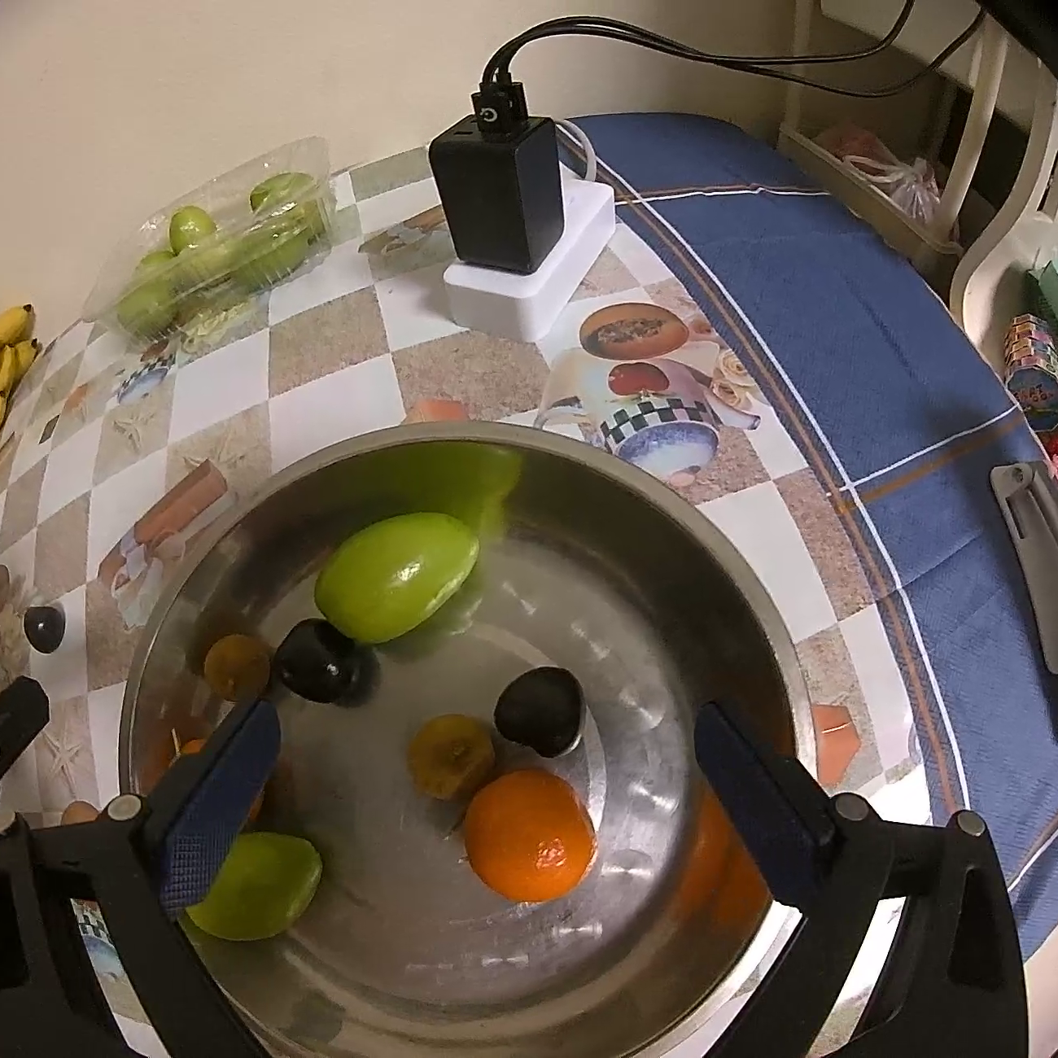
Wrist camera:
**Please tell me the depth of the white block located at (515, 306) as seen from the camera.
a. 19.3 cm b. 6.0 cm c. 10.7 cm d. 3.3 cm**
a. 19.3 cm

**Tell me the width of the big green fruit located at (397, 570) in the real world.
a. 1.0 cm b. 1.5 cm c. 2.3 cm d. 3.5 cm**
d. 3.5 cm

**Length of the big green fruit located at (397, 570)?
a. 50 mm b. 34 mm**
a. 50 mm

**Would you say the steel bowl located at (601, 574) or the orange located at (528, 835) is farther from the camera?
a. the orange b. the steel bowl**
b. the steel bowl

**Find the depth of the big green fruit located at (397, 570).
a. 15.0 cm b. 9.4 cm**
a. 15.0 cm

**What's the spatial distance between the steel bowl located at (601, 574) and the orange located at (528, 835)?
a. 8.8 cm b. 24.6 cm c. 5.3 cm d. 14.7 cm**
a. 8.8 cm

